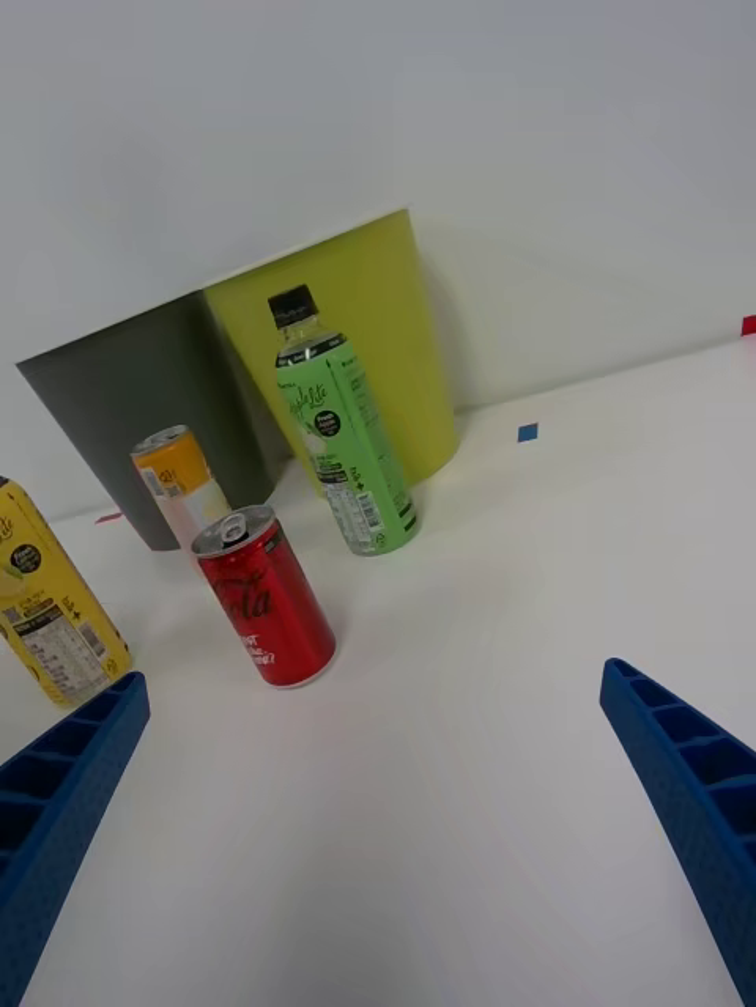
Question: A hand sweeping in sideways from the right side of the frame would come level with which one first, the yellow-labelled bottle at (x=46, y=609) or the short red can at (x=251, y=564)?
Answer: the short red can

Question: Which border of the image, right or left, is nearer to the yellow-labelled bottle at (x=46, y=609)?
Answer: left

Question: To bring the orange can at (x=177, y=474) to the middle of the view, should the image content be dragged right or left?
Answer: right

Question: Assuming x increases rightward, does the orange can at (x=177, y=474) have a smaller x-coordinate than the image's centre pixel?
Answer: yes

